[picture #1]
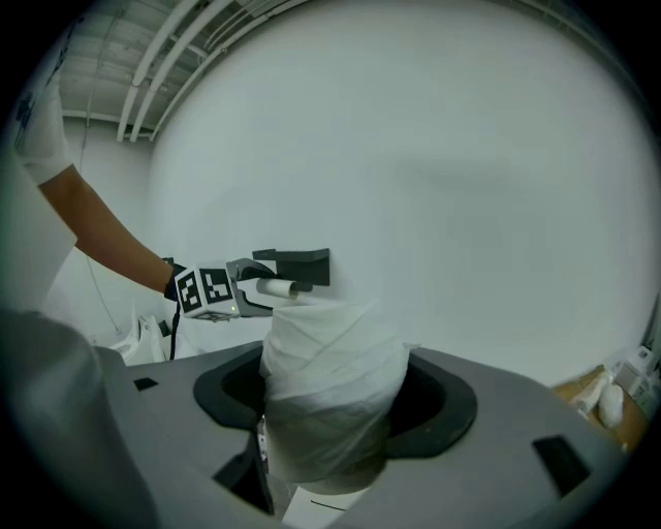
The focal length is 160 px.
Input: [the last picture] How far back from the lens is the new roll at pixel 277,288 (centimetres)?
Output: 32.8
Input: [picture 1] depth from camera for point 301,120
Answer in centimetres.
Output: 33.5
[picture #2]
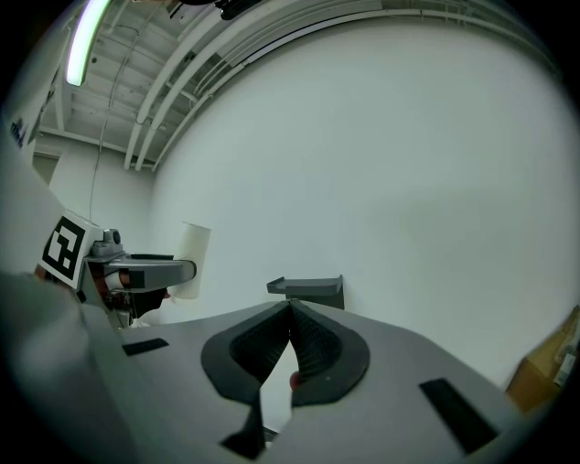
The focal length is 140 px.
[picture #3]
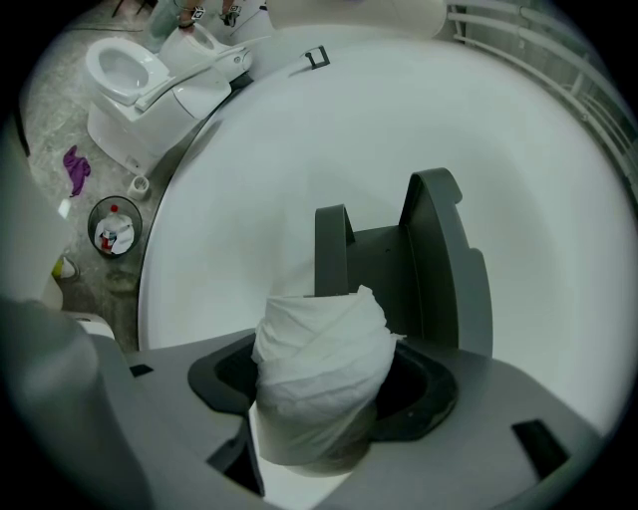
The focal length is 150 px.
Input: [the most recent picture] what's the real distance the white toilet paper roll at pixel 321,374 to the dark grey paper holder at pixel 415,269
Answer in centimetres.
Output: 14.7
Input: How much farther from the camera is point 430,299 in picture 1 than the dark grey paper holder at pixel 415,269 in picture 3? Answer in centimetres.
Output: 16.0
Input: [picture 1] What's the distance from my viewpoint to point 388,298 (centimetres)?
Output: 34.5
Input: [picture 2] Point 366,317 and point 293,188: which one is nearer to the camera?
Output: point 366,317
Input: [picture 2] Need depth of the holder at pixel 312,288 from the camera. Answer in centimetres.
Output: 28.4
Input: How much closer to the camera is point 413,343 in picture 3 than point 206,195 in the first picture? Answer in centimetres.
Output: 46.9
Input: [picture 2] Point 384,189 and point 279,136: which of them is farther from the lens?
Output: point 279,136
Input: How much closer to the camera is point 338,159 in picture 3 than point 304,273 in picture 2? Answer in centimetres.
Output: 16.2
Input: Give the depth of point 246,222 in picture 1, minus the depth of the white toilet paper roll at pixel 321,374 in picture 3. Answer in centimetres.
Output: 40.7
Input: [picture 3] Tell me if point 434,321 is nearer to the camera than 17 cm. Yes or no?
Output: yes
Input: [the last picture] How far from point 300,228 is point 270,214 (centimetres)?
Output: 6.5
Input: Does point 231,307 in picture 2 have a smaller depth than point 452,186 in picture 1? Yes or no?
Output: no
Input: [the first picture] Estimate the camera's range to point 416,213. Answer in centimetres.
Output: 29.1
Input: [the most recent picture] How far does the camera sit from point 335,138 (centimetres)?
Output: 23.1
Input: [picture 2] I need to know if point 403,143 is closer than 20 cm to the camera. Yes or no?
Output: no
